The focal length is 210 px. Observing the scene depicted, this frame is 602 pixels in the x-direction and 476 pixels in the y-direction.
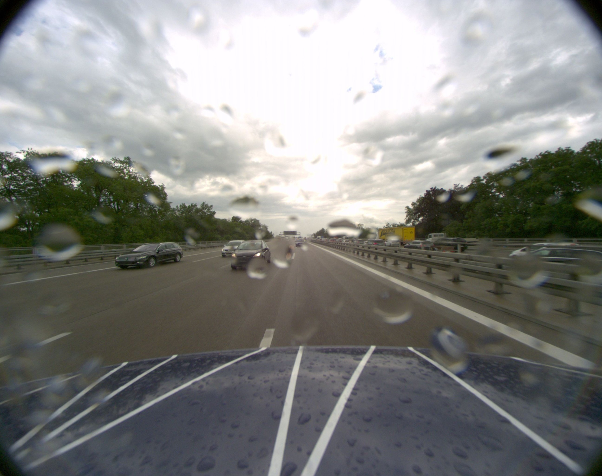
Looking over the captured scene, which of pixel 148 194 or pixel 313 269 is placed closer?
pixel 313 269

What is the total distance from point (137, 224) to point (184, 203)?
615 inches

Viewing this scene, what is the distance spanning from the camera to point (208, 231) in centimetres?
4792

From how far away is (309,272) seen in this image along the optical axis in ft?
32.5

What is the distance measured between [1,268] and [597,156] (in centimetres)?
6309

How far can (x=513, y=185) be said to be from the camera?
35.7 meters

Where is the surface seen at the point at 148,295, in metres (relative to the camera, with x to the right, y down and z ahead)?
(-4.85, 1.72, 6.64)

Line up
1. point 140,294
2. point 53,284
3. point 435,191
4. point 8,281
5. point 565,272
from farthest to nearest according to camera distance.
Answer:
point 435,191, point 8,281, point 53,284, point 140,294, point 565,272

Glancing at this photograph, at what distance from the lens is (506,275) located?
26.1 feet

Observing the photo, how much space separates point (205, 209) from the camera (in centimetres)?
4798

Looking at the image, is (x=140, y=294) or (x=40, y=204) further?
(x=40, y=204)

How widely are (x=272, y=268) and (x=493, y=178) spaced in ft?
175

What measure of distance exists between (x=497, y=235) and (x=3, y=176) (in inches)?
3222

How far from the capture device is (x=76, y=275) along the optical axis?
11065 mm

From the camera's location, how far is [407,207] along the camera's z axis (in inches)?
3034

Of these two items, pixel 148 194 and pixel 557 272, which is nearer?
pixel 557 272

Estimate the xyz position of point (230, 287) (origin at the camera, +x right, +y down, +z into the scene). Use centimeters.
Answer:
(-249, 163, 737)

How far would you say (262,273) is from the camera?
9.99m

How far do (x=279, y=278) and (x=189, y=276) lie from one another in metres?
4.41

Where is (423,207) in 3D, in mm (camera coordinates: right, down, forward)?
(36831, -9969, 64169)

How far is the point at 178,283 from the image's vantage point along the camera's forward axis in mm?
8208

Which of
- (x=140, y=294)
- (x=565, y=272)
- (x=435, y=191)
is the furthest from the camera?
(x=435, y=191)

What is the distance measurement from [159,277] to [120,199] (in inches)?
1150
